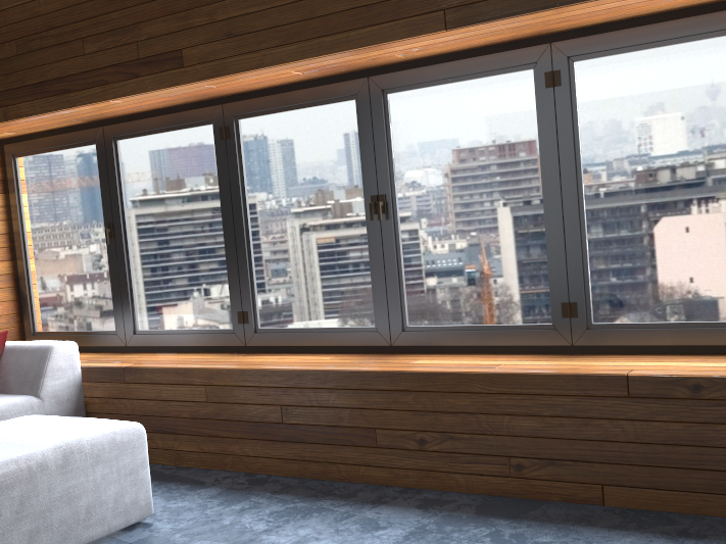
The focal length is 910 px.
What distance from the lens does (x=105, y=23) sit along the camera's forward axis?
4.81m

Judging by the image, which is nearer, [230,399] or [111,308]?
[230,399]

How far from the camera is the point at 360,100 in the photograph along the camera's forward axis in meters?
4.53

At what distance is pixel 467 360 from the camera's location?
412cm

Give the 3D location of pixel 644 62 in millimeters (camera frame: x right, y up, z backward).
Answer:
(1181, 877, -3762)

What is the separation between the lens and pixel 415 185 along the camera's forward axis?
4.42 metres

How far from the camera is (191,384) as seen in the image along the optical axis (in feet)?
15.5

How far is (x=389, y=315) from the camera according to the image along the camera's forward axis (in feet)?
14.9

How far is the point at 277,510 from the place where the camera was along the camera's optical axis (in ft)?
12.8

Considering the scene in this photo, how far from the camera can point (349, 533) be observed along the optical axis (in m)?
3.52

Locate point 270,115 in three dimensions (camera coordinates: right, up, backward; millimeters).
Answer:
(-494, 834, -4874)

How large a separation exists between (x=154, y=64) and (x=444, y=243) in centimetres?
174

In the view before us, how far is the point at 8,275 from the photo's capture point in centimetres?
611

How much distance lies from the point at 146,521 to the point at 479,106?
7.79 ft

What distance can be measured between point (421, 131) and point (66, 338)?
9.51 feet

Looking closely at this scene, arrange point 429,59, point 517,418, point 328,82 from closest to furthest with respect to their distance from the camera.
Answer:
point 517,418
point 429,59
point 328,82

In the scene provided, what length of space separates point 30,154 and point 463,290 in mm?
3212

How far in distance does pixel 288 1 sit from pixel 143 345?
239 cm

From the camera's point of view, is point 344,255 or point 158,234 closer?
point 344,255

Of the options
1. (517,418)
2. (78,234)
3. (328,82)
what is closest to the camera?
(517,418)

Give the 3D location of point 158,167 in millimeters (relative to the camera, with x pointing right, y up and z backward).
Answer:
(-1192, 609, -5358)

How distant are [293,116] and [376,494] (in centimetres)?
201

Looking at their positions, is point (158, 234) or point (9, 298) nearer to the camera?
point (158, 234)
